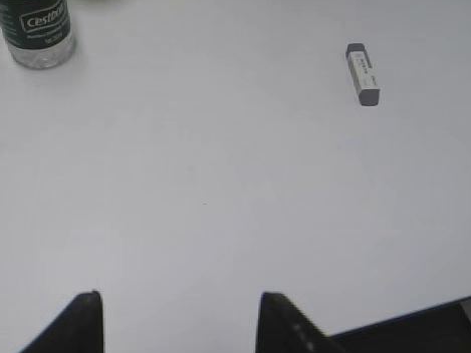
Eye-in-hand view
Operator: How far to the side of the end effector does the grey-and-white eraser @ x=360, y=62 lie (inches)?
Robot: Maybe 6.5 in right.
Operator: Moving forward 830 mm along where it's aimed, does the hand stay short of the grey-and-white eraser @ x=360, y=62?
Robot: No
